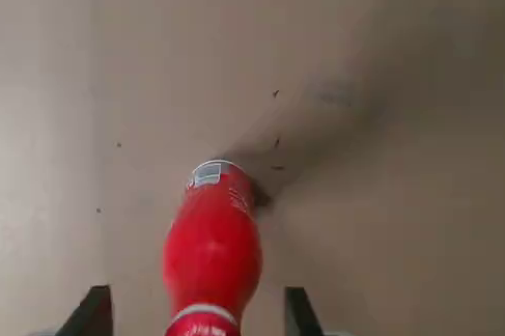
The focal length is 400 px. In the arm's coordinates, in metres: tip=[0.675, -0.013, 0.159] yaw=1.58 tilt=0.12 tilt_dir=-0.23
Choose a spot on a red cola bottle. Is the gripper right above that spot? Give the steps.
Red cola bottle: at (212, 261)
Spot straight below the gripper: (200, 298)
Gap right in the image ≈ 0.004 m
Gap up in the image ≈ 0.006 m
Image right, in the arm's axes = (cos(yaw), sin(yaw)) = (cos(1.58), sin(1.58)) = (-0.009, 1.000)
Image up, in the arm's axes = (-sin(yaw), cos(yaw)) = (-1.000, -0.009)
Move = gap right · image right + gap up · image up = 0.004 · (-0.009, 1.000) + 0.006 · (-1.000, -0.009) = (-0.006, 0.004) m
New position = tip + move = (0.675, -0.013) + (-0.006, 0.004) = (0.669, -0.009) m
Distance to move = √((-0.006)² + 0.004²) = 0.007 m
Lined up (within 0.02 m)? 0.007 < 0.02, so yes
